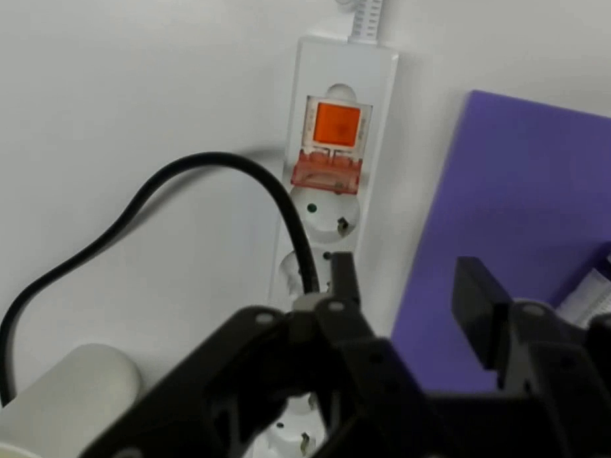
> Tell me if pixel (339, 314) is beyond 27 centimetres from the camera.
nope
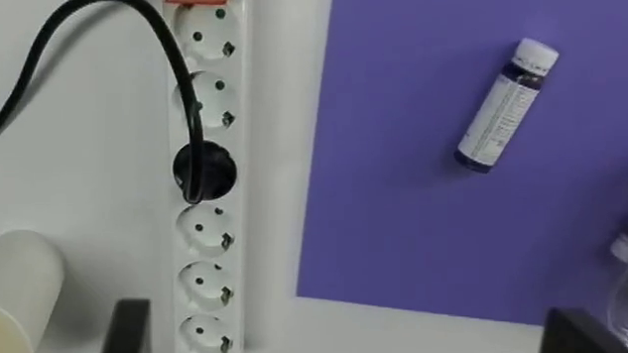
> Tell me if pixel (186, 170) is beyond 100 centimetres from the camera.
nope
